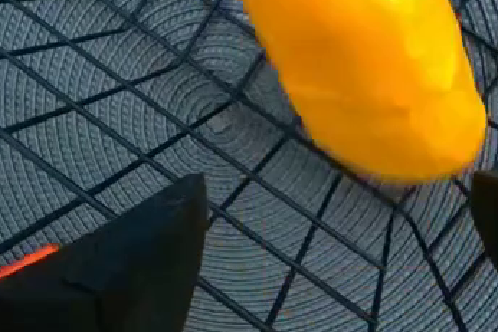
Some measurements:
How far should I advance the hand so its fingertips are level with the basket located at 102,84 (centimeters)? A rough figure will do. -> 11 cm
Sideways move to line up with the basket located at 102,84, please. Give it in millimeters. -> 101 mm to the left
